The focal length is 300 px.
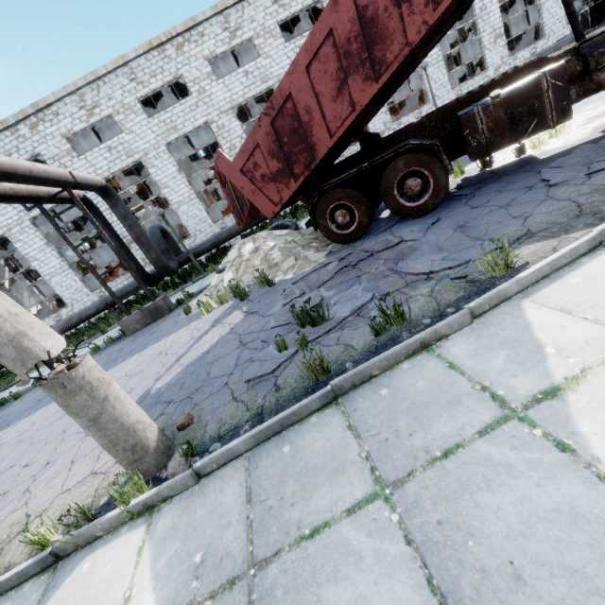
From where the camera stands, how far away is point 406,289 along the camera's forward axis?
406 centimetres

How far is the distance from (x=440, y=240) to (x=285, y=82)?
13.3 feet

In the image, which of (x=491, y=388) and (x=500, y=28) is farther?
(x=500, y=28)

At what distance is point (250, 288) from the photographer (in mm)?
7859

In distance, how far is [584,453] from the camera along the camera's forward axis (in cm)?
163

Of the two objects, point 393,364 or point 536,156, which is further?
point 536,156

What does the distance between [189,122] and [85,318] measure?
1242 cm

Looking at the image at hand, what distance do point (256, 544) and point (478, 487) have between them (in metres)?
1.49

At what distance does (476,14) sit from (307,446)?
27.6 metres

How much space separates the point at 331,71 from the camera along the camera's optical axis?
530 cm

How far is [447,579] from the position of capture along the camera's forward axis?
4.81 feet

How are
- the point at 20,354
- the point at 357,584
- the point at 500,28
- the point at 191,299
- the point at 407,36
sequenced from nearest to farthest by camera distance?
the point at 357,584
the point at 20,354
the point at 407,36
the point at 191,299
the point at 500,28

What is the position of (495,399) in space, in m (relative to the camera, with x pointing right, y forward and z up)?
(1.36, 2.13, -0.68)

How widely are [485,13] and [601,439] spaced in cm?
2759

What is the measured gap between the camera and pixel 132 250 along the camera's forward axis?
62.7 ft

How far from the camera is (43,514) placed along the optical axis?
3.63 metres

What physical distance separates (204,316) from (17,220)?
57.7ft

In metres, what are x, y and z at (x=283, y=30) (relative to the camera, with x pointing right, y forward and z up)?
(-1.44, 22.55, 20.26)

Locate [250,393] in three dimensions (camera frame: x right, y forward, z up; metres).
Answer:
(-0.65, 3.72, -1.12)

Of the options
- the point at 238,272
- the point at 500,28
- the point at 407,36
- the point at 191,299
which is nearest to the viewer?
the point at 407,36

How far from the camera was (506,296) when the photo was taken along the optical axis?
292 centimetres

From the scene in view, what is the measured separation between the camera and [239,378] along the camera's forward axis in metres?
4.18

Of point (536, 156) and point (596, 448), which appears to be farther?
point (536, 156)
